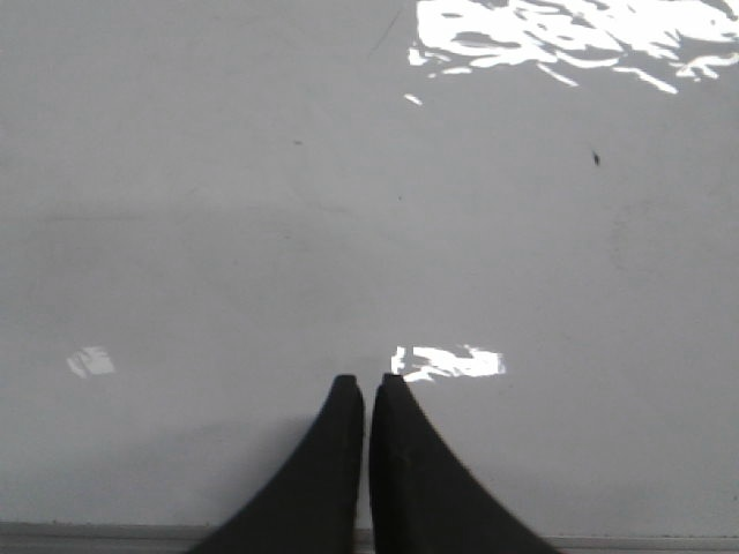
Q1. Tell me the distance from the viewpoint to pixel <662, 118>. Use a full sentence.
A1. The depth of pixel <662, 118> is 15.2 centimeters.

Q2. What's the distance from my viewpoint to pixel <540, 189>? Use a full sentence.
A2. The camera is separated from pixel <540, 189> by 14.9 centimeters.

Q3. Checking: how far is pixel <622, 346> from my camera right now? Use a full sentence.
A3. From where the picture was taken, pixel <622, 346> is about 14.6 centimeters away.

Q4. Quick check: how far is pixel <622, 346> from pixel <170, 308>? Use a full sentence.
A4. The estimated distance from pixel <170, 308> to pixel <622, 346> is 11.5 centimeters.

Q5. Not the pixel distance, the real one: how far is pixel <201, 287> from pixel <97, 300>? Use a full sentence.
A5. The 3D distance between pixel <201, 287> and pixel <97, 300> comes to 2.6 centimeters.

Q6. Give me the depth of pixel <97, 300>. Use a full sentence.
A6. The camera's distance to pixel <97, 300> comes out to 14.4 centimeters.

